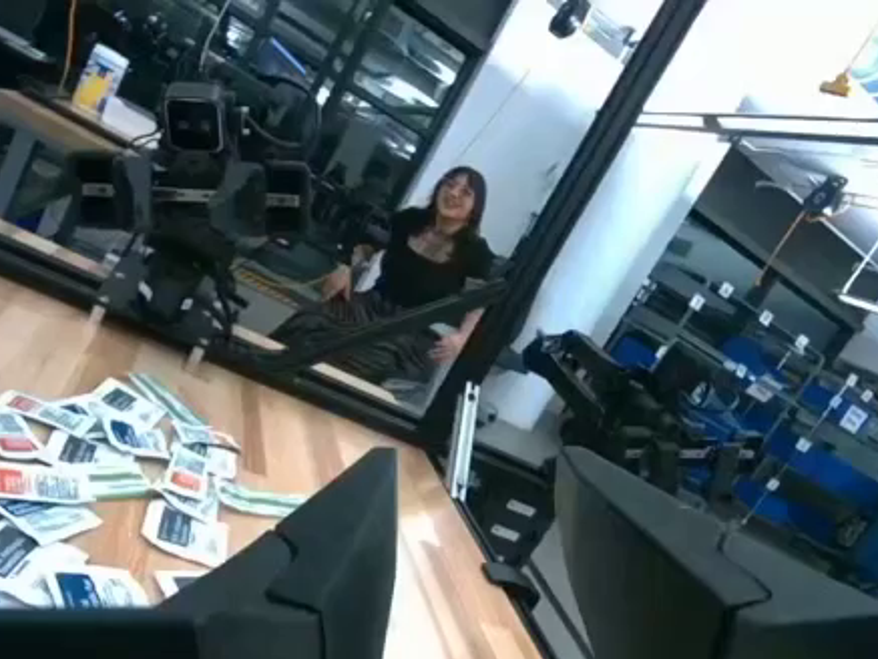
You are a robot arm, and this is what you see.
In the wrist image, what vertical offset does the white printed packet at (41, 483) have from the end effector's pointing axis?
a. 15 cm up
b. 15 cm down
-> b
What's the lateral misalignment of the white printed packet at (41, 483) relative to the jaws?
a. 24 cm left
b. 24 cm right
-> a
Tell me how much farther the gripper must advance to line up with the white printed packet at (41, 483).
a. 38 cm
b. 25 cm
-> b
